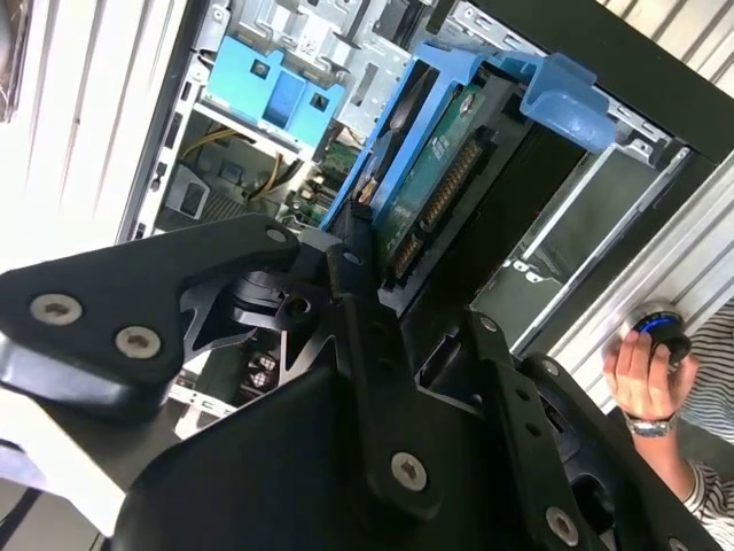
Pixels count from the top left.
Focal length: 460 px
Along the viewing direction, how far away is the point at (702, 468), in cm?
That's 74.9 cm.
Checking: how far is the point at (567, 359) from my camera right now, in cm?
I'd estimate 61.5 cm.
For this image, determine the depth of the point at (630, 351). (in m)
0.556 m, roughly.
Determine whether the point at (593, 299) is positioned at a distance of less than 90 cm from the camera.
Yes.
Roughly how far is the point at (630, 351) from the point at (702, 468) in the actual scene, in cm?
Just about 38.2 cm.
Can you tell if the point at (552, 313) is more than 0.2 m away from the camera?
Yes.
